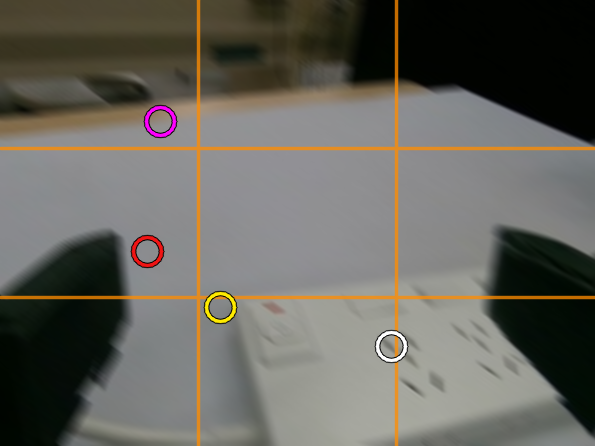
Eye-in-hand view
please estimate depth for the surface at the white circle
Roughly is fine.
21cm.

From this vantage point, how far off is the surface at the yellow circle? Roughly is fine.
24cm.

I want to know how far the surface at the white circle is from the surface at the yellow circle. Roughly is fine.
10cm.

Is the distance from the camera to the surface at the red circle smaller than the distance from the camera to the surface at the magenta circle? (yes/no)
Yes.

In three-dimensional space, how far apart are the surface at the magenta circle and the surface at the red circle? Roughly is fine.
21cm.

